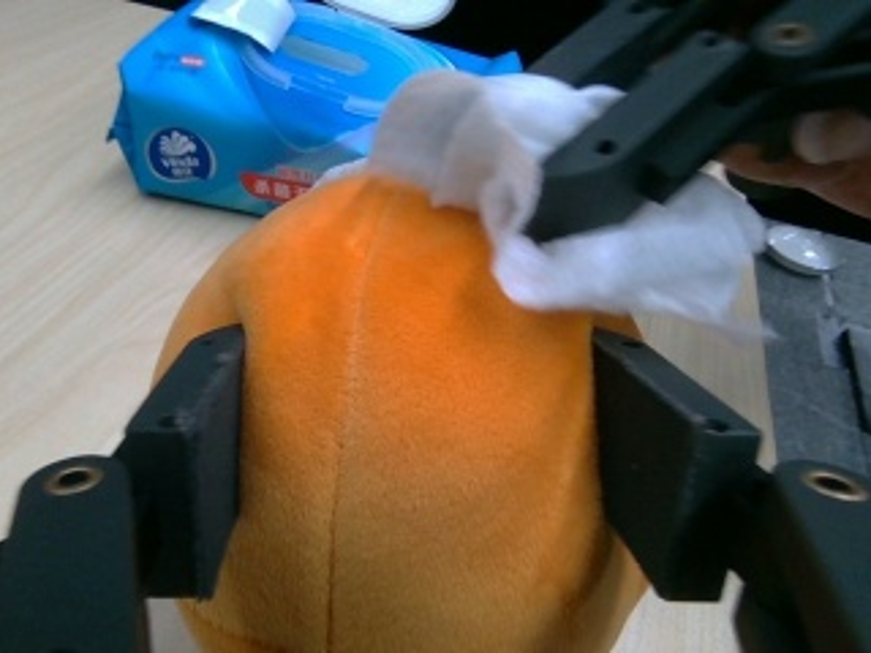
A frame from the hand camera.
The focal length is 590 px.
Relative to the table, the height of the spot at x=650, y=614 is 0mm.
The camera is 183mm above the table.
